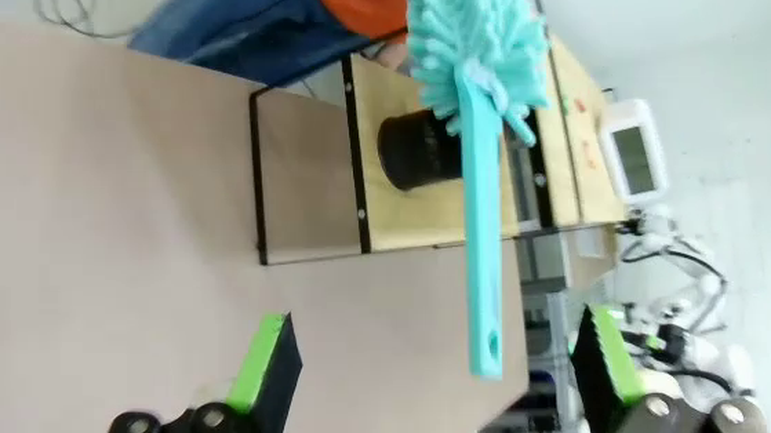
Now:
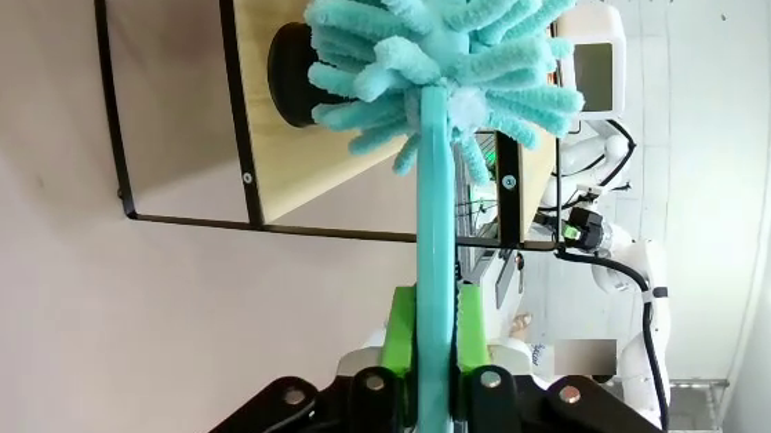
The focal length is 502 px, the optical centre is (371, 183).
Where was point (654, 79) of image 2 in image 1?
[742, 221]
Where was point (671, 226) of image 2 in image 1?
[770, 367]
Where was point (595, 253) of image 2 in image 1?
[681, 366]
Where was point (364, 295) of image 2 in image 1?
[458, 399]
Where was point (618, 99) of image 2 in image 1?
[657, 178]
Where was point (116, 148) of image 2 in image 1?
[258, 211]
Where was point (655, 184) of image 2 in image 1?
[753, 326]
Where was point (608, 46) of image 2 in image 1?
[637, 129]
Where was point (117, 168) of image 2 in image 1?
[257, 227]
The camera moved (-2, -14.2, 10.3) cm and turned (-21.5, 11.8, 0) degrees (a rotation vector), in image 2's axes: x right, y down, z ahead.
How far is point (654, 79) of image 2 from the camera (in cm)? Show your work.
Same point in image 1: (742, 221)
Lens distortion: too large to triangulate
Estimated depth ≈ 296.1 cm
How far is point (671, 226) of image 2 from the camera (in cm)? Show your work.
Same point in image 1: (770, 367)
Lens distortion: too large to triangulate
Estimated depth ≈ 310.5 cm
